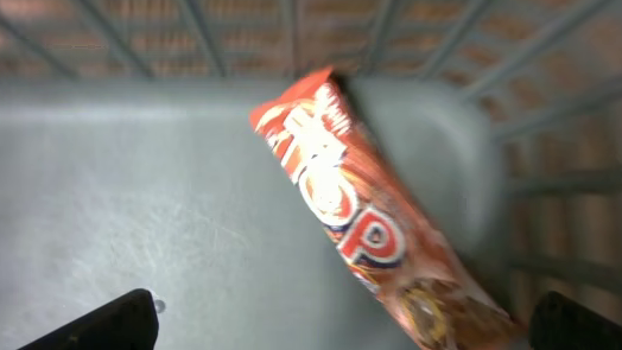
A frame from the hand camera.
farthest of the surface at (166,299) and the surface at (598,160)	surface at (166,299)
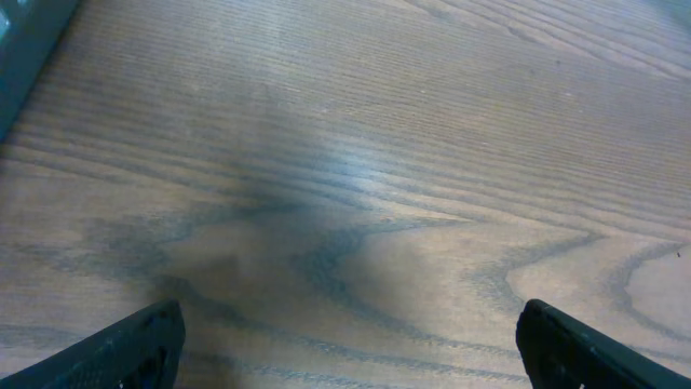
farthest of the surface at (628,313) and the surface at (325,293)	surface at (628,313)
